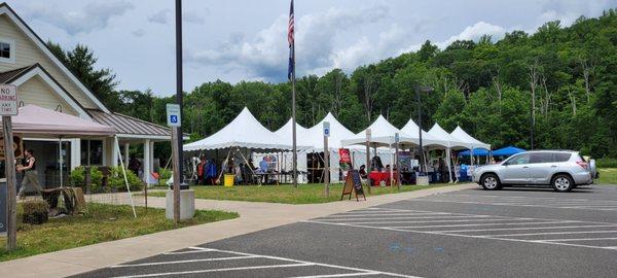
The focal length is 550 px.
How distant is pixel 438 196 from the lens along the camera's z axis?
65.1 feet

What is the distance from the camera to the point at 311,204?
16.0 metres

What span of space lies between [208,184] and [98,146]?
296 inches

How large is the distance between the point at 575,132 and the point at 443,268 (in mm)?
65239

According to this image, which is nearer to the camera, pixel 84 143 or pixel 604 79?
pixel 84 143

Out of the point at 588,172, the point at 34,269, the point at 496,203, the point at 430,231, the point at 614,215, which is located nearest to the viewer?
the point at 34,269

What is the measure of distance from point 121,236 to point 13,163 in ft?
7.40

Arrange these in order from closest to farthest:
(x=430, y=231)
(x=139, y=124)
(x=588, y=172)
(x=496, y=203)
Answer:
(x=430, y=231)
(x=496, y=203)
(x=588, y=172)
(x=139, y=124)

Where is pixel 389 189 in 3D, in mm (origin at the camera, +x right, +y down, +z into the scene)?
(3394, 2140, 23062)

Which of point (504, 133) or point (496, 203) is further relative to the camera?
point (504, 133)

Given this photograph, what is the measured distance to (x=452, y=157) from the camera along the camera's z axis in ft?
114

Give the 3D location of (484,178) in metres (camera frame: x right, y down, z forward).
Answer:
(7.63, 1.71, 23.72)

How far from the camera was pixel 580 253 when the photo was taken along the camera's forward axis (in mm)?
8031

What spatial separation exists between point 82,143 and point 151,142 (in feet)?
13.0

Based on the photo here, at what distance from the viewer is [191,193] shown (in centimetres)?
1224

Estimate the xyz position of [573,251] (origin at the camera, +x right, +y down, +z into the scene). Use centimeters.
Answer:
(396, 168, 820)

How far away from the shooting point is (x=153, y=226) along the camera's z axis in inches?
441

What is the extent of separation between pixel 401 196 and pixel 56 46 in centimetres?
3499

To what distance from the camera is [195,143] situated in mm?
31359

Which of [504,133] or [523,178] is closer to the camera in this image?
[523,178]

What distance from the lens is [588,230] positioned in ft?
34.6

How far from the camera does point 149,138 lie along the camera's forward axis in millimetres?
25062

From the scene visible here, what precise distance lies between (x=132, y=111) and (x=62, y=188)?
61.5m
